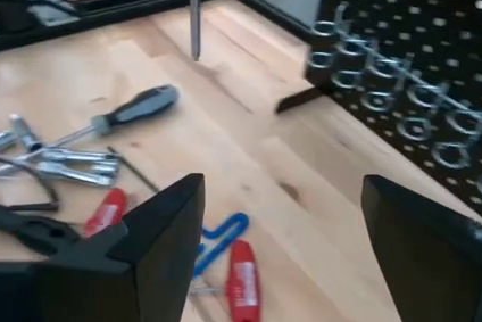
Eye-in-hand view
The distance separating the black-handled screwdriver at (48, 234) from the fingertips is 10in.
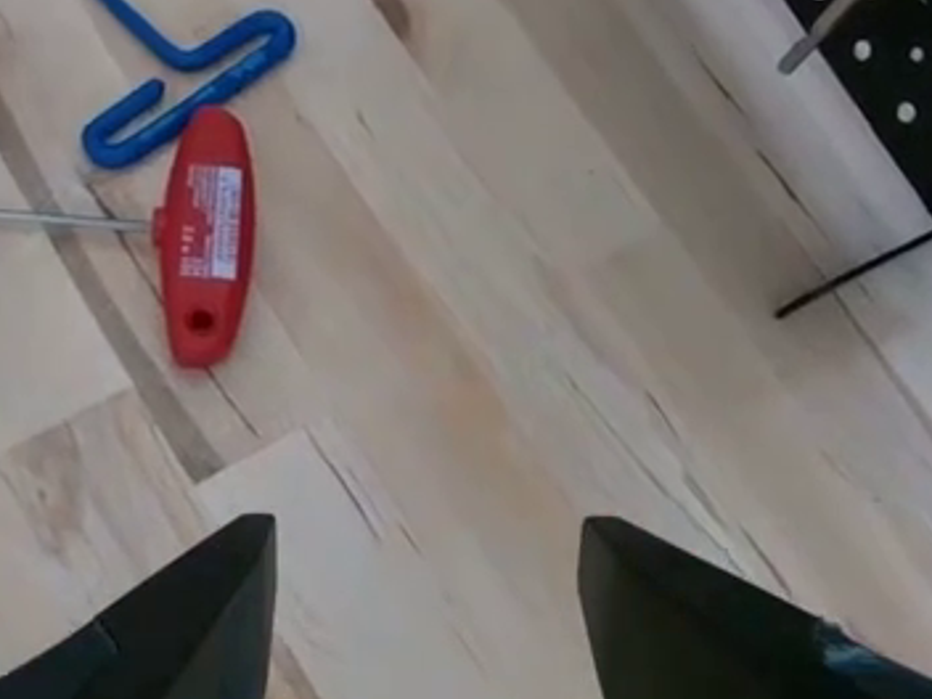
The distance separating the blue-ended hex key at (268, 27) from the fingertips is 8in.
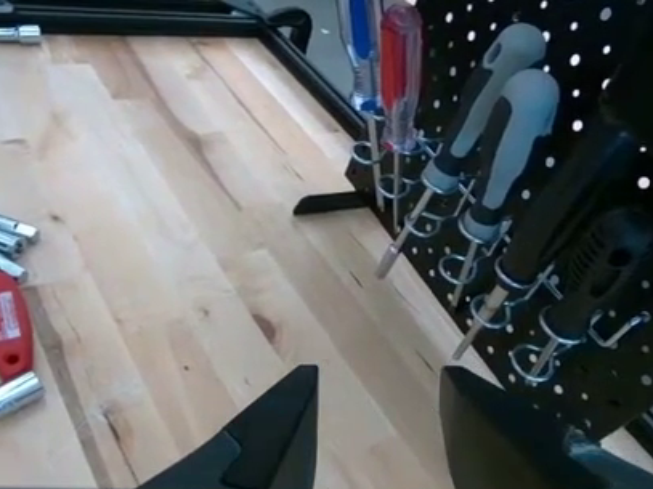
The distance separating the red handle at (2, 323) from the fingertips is 11in.
